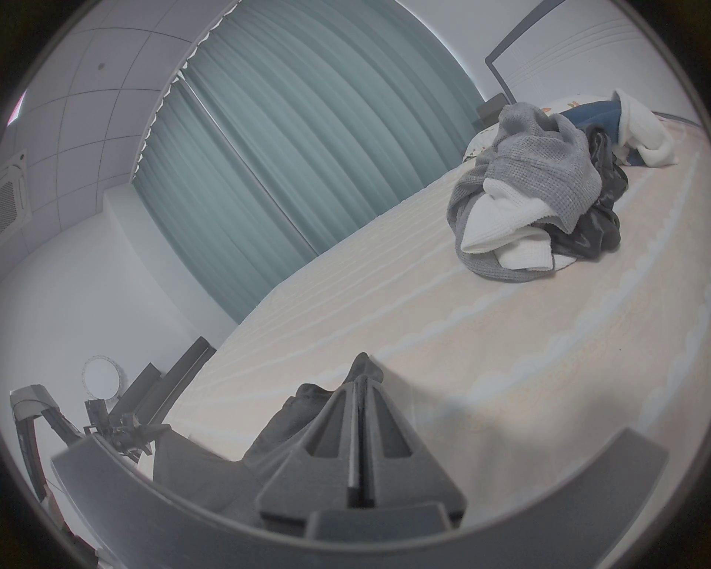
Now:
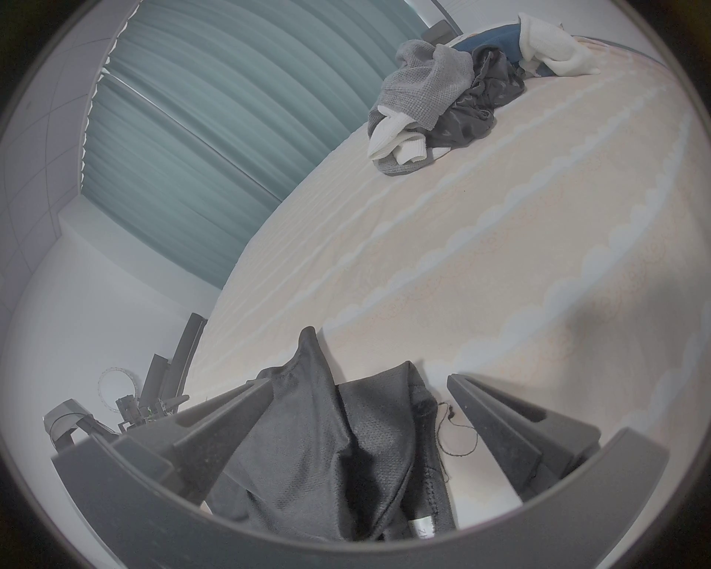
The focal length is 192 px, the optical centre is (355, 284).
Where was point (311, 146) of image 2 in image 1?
[358, 207]
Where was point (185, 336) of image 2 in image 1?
[187, 357]
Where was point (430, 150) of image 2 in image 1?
[553, 258]
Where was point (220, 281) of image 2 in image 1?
[239, 316]
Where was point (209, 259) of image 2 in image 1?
[233, 291]
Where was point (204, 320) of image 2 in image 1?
[212, 348]
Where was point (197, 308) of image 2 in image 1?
[207, 334]
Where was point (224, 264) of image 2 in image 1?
[247, 300]
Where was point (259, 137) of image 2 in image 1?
[309, 187]
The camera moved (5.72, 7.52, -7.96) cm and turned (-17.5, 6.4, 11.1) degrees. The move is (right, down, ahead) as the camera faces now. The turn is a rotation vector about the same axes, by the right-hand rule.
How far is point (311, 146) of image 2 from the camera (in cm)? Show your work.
Match in image 1: (358, 207)
Lens distortion: too large to triangulate
Estimated depth ≈ 116.4 cm
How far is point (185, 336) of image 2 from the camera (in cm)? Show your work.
Match in image 1: (187, 357)
Lens distortion: too large to triangulate
Estimated depth ≈ 166.2 cm
